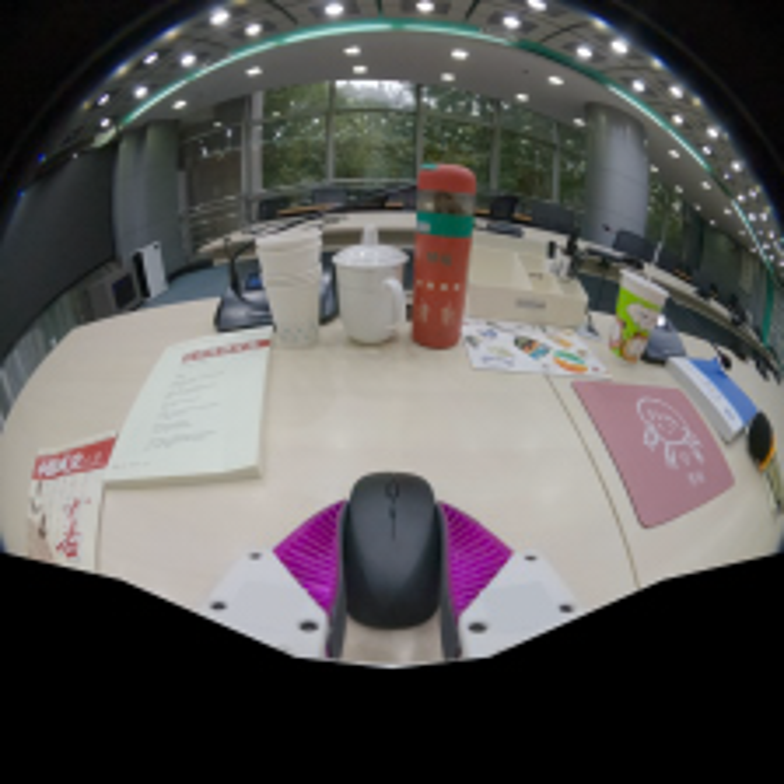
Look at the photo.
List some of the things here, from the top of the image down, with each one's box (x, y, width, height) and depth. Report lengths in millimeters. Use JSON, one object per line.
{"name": "red bottle", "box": [413, 164, 63, 186], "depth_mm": 269}
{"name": "white lidded mug", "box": [332, 224, 74, 119], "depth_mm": 313}
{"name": "beige storage box", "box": [466, 245, 122, 84], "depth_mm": 467}
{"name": "green cup", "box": [609, 270, 59, 94], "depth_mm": 307}
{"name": "white paper cup", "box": [266, 280, 56, 70], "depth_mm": 341}
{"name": "colorful sticker sheet", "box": [462, 318, 147, 60], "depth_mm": 391}
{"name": "white paper document", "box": [105, 329, 168, 157], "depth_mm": 260}

